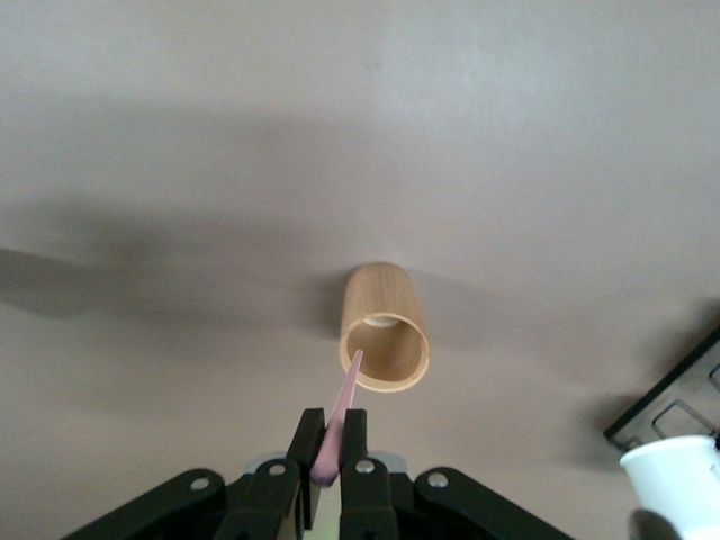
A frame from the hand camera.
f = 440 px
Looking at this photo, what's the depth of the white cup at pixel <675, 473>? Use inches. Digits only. 16.9
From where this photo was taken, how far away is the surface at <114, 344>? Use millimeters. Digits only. 530
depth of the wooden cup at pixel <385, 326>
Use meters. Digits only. 0.489
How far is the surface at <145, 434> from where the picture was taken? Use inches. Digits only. 22.9
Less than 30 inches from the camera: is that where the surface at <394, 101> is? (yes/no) Yes.
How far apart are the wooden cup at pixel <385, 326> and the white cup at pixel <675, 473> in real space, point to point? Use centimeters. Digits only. 32.3
